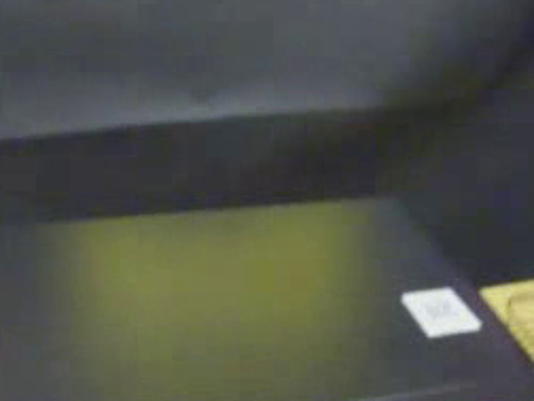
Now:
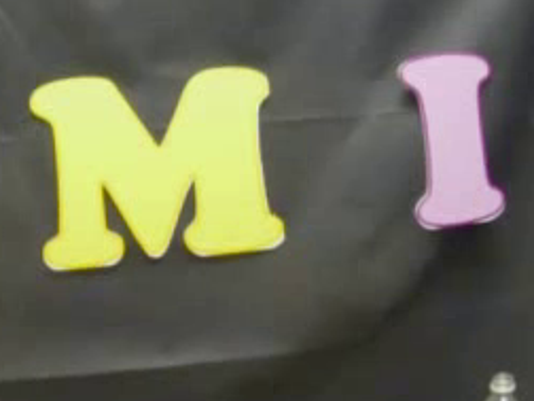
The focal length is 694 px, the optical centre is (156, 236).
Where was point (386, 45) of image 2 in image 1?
out of view
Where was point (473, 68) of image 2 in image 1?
out of view
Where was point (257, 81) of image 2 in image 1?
out of view
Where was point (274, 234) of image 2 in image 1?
out of view
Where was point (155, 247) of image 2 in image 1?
out of view
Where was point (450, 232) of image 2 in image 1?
out of view
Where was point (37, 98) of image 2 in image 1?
out of view
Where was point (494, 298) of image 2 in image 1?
out of view
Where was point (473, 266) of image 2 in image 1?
out of view
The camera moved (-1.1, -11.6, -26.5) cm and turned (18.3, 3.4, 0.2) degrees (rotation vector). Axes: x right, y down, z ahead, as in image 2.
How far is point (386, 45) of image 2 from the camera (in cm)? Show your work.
Match in image 1: out of view, so can't triangulate
Depth by eye ≈ 99.5 cm
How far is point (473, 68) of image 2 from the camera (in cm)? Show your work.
Match in image 1: out of view, so can't triangulate
Depth by eye ≈ 99.5 cm
